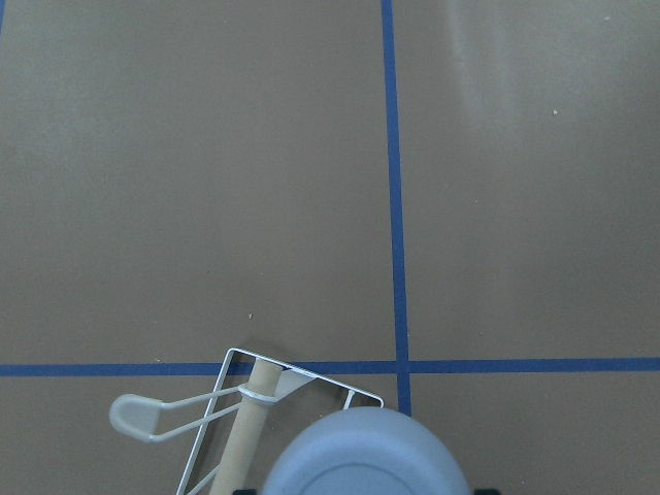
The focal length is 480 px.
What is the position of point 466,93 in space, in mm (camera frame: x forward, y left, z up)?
(425, -121, 139)

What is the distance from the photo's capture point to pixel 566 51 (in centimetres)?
42.4

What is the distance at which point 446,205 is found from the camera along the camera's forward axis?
40.8 centimetres

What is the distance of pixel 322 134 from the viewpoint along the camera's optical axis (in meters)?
0.431

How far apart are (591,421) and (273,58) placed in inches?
16.14

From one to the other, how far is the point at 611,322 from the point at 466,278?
115mm

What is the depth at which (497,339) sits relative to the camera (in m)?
0.382

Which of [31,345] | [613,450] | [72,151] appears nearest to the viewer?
[613,450]

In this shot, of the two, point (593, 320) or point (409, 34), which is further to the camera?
point (409, 34)

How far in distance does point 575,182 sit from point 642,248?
0.074 metres

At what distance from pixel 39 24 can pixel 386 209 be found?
40.4 centimetres

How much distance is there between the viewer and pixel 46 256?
1.428 feet

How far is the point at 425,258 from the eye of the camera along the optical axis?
15.77 inches

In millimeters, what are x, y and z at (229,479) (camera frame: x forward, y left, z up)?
(218, 46, -105)

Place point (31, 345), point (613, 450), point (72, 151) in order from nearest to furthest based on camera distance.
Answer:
point (613, 450), point (31, 345), point (72, 151)

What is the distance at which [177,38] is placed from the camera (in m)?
0.466

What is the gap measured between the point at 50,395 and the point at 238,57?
1.139 ft

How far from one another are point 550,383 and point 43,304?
1.422 feet

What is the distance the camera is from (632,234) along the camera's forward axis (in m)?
0.388

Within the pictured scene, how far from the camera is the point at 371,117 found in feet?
1.410

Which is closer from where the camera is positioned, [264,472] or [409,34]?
[264,472]

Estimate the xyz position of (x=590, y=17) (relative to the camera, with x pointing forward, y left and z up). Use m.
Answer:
(0.428, -0.234, 0.209)
